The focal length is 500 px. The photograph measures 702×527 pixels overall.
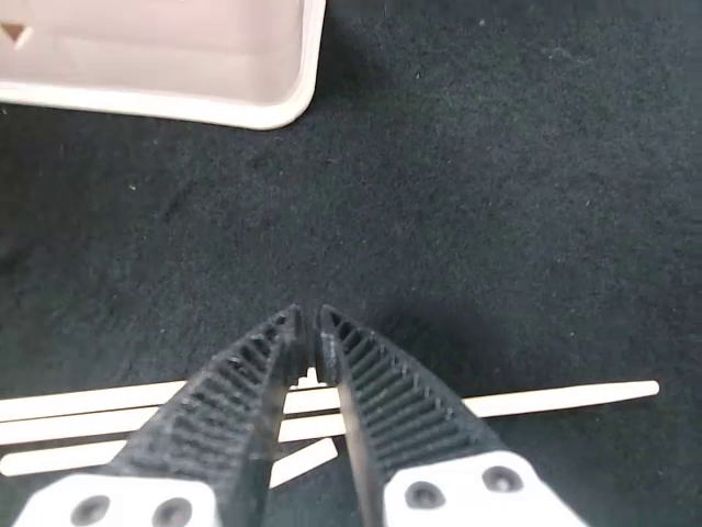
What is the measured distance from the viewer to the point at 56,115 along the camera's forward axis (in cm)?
17.4

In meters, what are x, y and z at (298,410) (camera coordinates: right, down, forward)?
(-0.014, 0.047, 0.151)

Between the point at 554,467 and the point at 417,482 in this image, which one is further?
the point at 554,467

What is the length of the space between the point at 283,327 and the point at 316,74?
0.339ft

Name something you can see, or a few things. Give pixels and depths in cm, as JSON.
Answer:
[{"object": "loose chopsticks", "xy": [548, 399], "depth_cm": 15.3}]

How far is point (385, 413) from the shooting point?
0.093 metres

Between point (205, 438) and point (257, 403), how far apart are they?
0.039ft

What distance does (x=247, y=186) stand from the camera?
16.9cm

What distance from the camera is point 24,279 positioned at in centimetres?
15.9

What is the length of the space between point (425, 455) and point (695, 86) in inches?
7.07

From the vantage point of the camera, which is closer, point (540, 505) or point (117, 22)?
point (540, 505)

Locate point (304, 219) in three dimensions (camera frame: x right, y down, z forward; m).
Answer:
(-0.013, -0.012, 0.166)

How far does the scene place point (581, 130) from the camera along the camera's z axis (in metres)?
0.177

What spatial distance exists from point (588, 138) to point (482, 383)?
3.71 inches

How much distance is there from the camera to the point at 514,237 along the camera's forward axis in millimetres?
166

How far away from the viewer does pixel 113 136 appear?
0.172 metres

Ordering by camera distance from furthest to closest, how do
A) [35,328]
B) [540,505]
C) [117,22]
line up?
[35,328] → [117,22] → [540,505]

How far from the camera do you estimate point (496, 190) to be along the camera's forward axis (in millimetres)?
170
